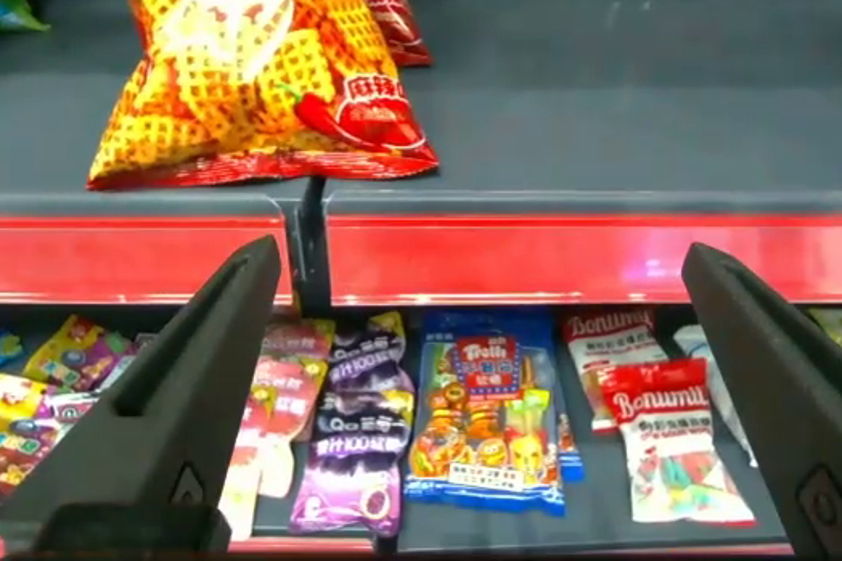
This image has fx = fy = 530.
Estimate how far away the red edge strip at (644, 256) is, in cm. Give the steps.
True span ≈ 3.3 cm
Opposite edges: (644, 216), (644, 301)
Apparent span = 301 - 216 = 85 px
Depth = focal length × true span / apparent span = 530 × 3.3 / 85 = 20.6 cm
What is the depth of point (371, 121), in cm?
19.8
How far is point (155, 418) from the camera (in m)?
0.074
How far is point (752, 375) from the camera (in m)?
0.097
